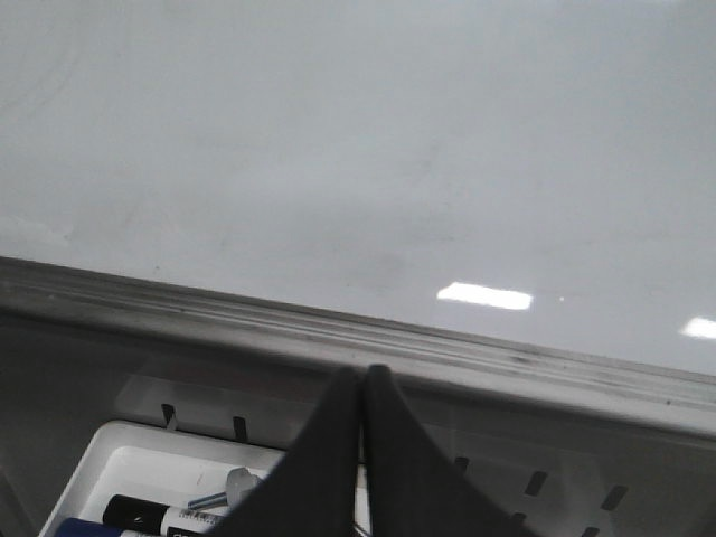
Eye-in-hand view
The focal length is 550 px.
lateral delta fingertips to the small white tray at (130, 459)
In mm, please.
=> Roughly 129 millimetres left.
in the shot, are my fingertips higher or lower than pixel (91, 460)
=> The fingertips are higher in the shot.
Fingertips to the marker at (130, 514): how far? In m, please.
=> The fingertips are 0.233 metres from the marker at (130, 514).
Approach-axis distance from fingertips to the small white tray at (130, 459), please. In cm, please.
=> The small white tray at (130, 459) is 15.4 centimetres ahead.
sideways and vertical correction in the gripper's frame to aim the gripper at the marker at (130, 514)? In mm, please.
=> The sideways and vertical offset from the gripper's axis to the marker at (130, 514) is 120 millimetres left and 155 millimetres down.
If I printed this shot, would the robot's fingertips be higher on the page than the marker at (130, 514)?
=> Yes.
